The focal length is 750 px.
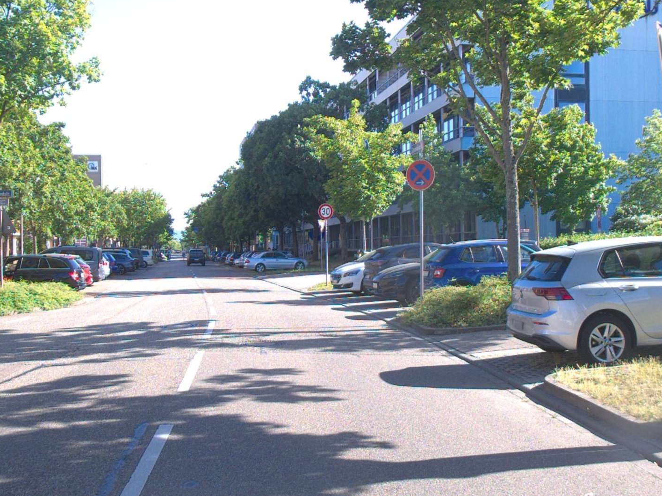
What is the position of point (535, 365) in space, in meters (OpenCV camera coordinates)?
(2.58, 1.42, 9.59)

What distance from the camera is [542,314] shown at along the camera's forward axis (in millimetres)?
9212

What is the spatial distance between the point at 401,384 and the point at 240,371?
2.08 metres

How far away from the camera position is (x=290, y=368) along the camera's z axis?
9.77 meters

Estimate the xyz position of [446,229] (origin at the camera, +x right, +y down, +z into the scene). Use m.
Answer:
(8.72, -1.38, 57.08)

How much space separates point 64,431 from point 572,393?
4.81 m

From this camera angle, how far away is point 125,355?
35.8 ft

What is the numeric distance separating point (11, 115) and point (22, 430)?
18.0m

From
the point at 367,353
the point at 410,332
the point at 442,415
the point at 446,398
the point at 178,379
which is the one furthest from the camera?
the point at 410,332

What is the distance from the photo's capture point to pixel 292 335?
1341 cm

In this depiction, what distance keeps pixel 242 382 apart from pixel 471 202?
129 ft

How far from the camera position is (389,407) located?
740cm

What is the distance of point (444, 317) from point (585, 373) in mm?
5714

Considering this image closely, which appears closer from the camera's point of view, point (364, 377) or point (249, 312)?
point (364, 377)

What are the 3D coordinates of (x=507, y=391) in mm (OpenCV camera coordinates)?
(1947, 1505, 8344)

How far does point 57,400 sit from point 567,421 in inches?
196

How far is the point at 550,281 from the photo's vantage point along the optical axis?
921 centimetres

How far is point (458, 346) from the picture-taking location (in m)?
11.7

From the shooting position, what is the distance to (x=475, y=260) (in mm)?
16962

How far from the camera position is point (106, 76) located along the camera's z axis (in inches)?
856

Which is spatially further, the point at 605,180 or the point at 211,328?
the point at 605,180

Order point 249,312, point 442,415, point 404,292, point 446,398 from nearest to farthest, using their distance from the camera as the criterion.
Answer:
1. point 442,415
2. point 446,398
3. point 249,312
4. point 404,292

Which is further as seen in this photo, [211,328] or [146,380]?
[211,328]
